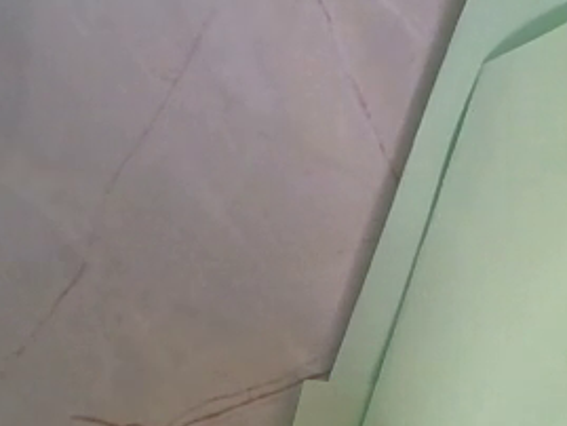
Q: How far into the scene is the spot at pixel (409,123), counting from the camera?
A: 8 centimeters
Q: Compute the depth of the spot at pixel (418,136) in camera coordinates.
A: 9 centimeters
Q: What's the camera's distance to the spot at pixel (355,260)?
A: 8 centimeters
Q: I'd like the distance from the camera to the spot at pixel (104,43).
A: 7 centimeters
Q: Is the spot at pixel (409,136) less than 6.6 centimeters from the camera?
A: No
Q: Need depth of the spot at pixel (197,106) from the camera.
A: 7 centimeters
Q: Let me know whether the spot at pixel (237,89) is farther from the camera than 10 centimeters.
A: No
